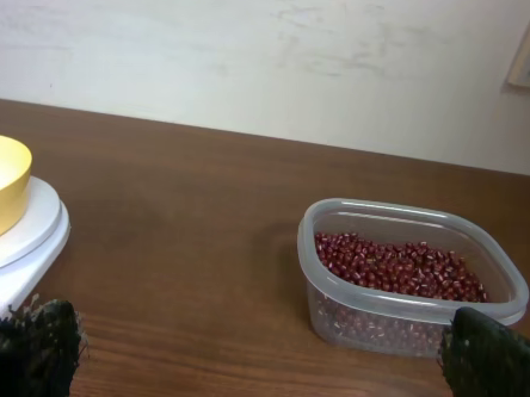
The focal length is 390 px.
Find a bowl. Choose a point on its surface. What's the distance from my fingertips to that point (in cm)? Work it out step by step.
Where the fingertips would meet: pixel (265, 324), depth ~ 9.5 cm
Bowl: pixel (371, 320), depth ~ 26.2 cm
Ahead = object depth - fingertip depth = 26.2 - 9.5 = 16.7 cm
Right of the fingertips ~ 7.2 cm
Down from the fingertips ~ 5.9 cm
Total distance = sqrt(ahead**2 + right**2 + down**2) = sqrt(16.7**2 + 7.2**2 + 5.9**2) = 19.1 cm
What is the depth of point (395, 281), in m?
0.30
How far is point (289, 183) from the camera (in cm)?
50.7
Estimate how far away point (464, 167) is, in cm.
63.1
